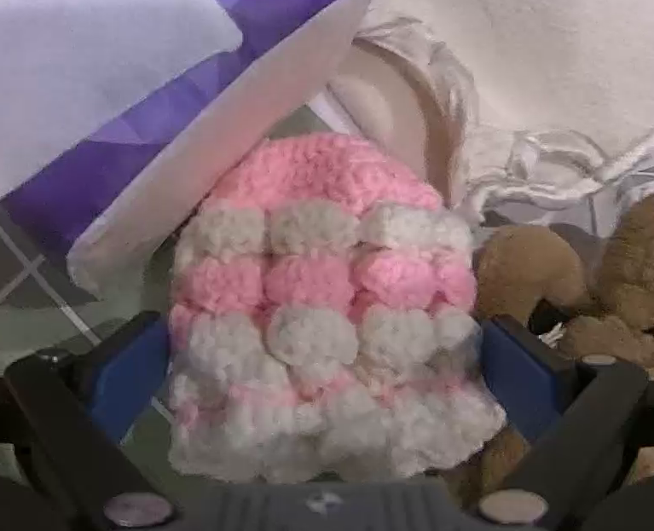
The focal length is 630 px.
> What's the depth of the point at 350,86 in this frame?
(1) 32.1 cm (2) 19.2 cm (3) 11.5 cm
2
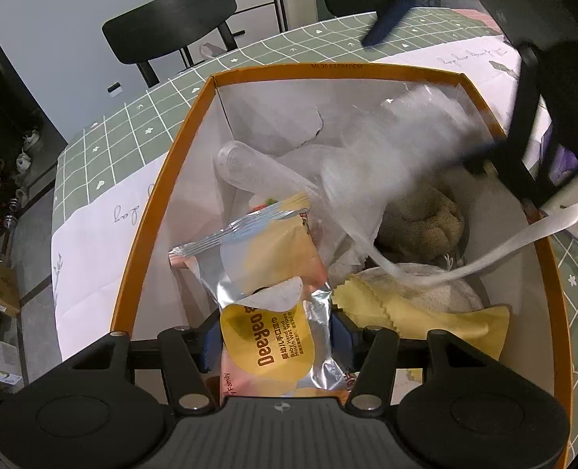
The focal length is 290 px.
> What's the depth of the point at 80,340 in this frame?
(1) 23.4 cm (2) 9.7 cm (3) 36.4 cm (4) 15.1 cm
1
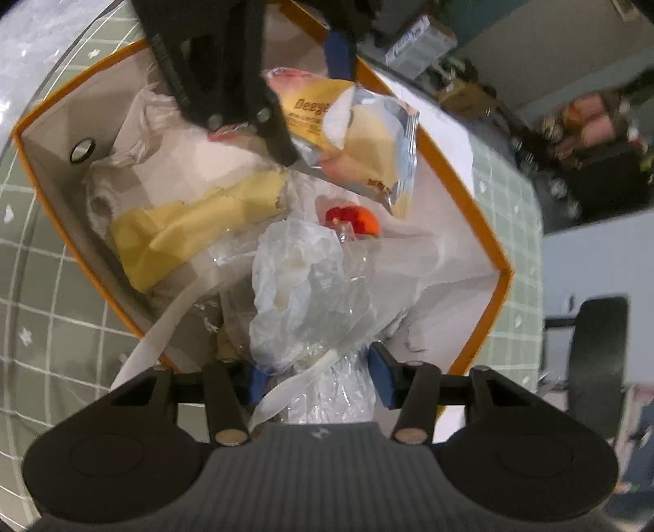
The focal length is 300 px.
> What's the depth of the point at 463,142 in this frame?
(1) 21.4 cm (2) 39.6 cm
2
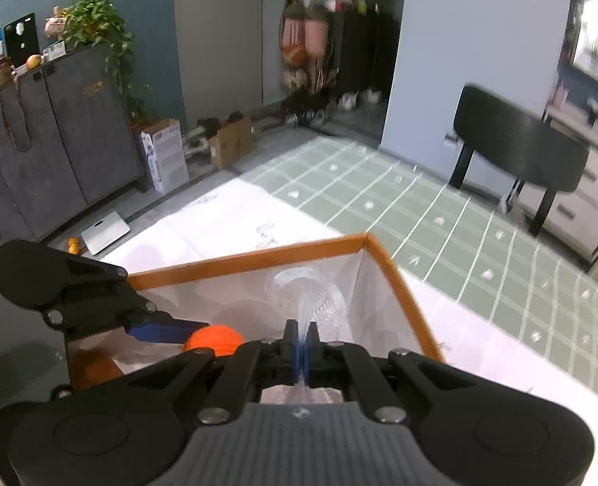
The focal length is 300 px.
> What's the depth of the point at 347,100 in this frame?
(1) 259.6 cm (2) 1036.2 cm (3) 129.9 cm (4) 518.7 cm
1
